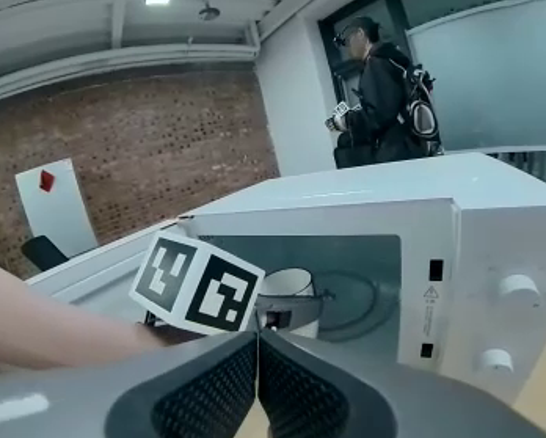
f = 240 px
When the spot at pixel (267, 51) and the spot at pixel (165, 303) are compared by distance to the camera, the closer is the spot at pixel (165, 303).
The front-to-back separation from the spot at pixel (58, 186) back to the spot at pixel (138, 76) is 74cm.
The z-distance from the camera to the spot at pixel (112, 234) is 249cm.
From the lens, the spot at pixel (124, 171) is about 247cm away.
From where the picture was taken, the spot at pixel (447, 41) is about 149cm away.
